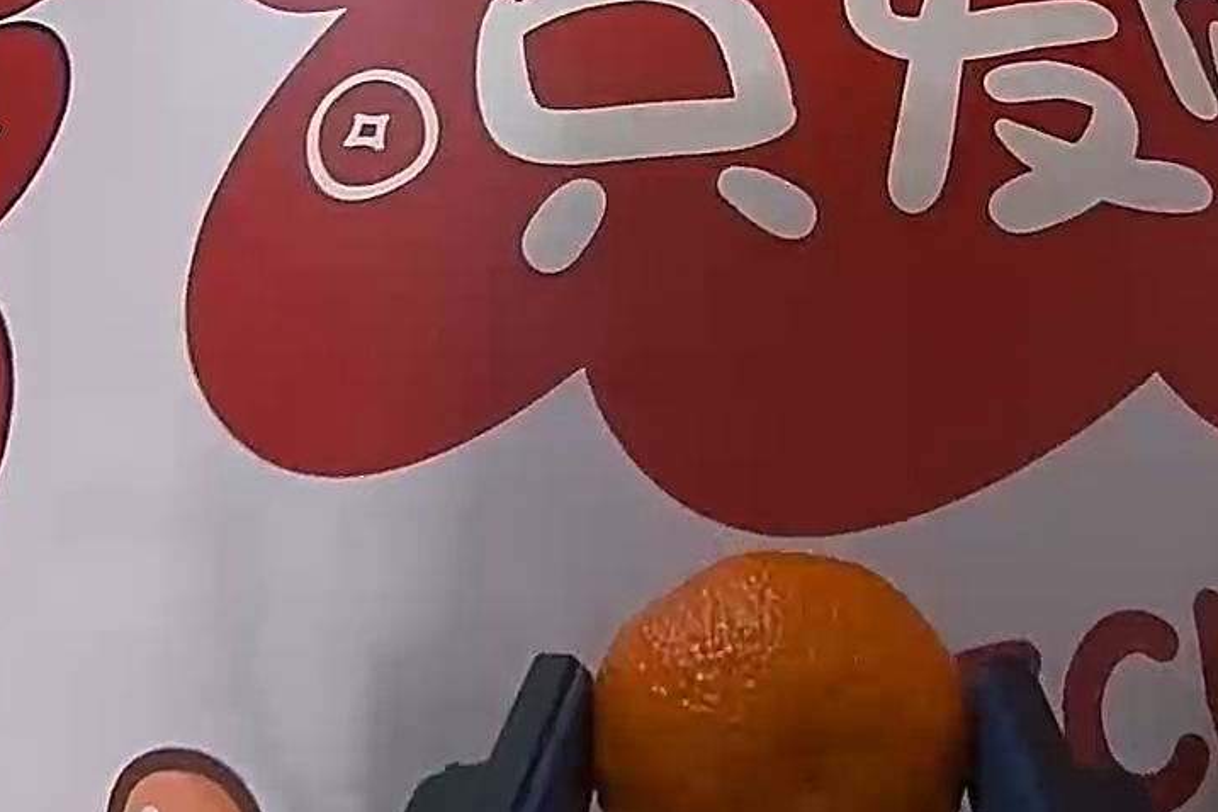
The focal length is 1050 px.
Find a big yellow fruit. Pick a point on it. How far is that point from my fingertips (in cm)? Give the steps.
Where the fingertips would meet: at (762, 696), depth ≈ 13.1 cm
Big yellow fruit: at (775, 716), depth ≈ 10.4 cm
Ahead = object depth - fingertip depth = 10.4 - 13.1 = -2.7 cm
Right of the fingertips ≈ 0.1 cm
Down from the fingertips ≈ -0.5 cm
Distance = sqrt(ahead^2 + right^2 + down^2) = sqrt((-2.7)^2 + 0.1^2 + (-0.5)^2) = 2.7 cm
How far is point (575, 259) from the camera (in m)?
0.168
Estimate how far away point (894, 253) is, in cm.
17.5
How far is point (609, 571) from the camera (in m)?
0.149
